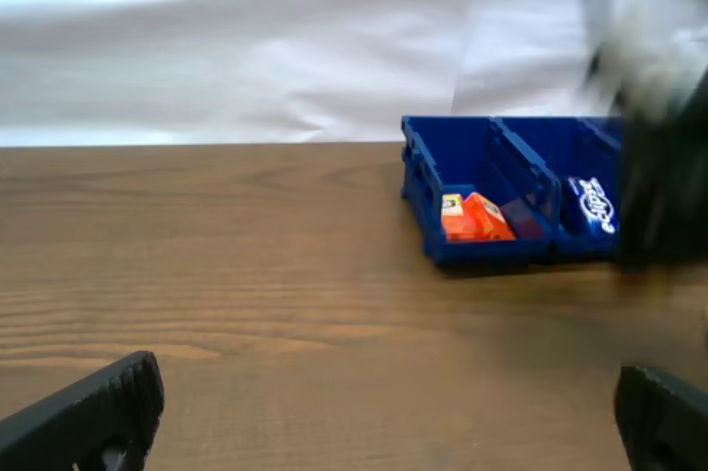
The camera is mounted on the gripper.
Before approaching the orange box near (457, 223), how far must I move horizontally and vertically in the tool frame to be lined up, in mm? right by 49; down by 118
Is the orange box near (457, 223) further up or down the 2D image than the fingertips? up
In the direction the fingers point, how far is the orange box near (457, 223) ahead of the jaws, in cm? 29.3
